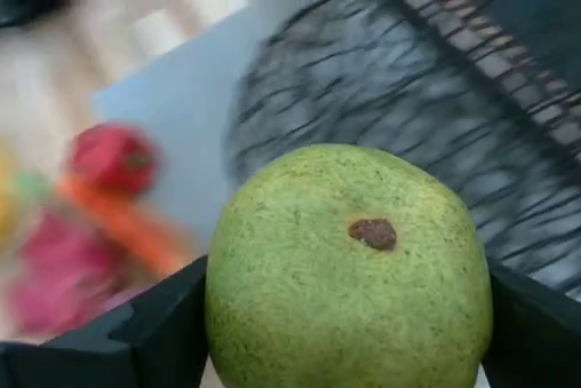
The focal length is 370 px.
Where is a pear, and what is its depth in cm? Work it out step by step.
Position in the image: (373, 232)
Edges: (207, 278), (488, 278)
Size in pixels = 488 - 207 = 281 px
True size ≈ 6.4 cm
Depth = focal length × true size / size in pixels = 370 × 6.4 / 281 = 8.4 cm
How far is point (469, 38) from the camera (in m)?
0.385
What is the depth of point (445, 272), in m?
0.081
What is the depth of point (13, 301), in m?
0.302
